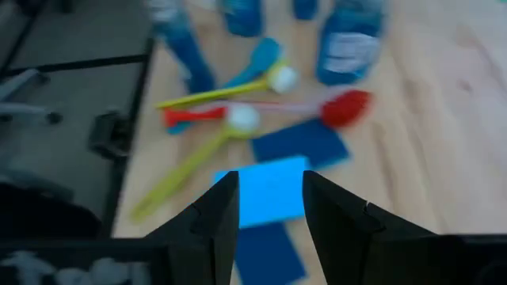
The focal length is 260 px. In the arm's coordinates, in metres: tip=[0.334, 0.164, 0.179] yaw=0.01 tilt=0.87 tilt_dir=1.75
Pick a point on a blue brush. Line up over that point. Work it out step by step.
Blue brush: at (264, 55)
Spot straight below the gripper: (298, 242)
Error right in the picture: about -0.025 m
Error up in the picture: about 0.241 m
Picture right, in the arm's axes = (cos(yaw), sin(yaw)) = (cos(0.01), sin(0.01)) = (1.000, 0.010)
Picture up, in the arm's axes = (-sin(yaw), cos(yaw)) = (-0.010, 1.000)
Move = error right * picture right + error up * picture up = -0.025 * (1.000, 0.010) + 0.241 * (-0.010, 1.000) = (-0.027, 0.241) m
Goal = tip + move = (0.334, 0.164) + (-0.027, 0.241) = (0.307, 0.405) m
Distance to move = sqrt((-0.027)^2 + 0.241^2) = 0.243 m
Already lined up (within 0.02 m)? 0.243 >= 0.02, so no
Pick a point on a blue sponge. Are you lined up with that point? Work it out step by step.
Blue sponge: at (309, 139)
Spot straight below the gripper: (298, 242)
Error right in the picture: about 0.023 m
Error up in the picture: about 0.117 m
Picture right, in the arm's axes = (cos(yaw), sin(yaw)) = (cos(0.01), sin(0.01)) = (1.000, 0.010)
Picture up, in the arm's axes = (-sin(yaw), cos(yaw)) = (-0.010, 1.000)
Move = error right * picture right + error up * picture up = 0.023 * (1.000, 0.010) + 0.117 * (-0.010, 1.000) = (0.022, 0.117) m
Goal = tip + move = (0.334, 0.164) + (0.022, 0.117) = (0.356, 0.281) m
Distance to move = sqrt(0.022^2 + 0.117^2) = 0.119 m
Lined up (within 0.02 m)? 0.119 >= 0.02, so no
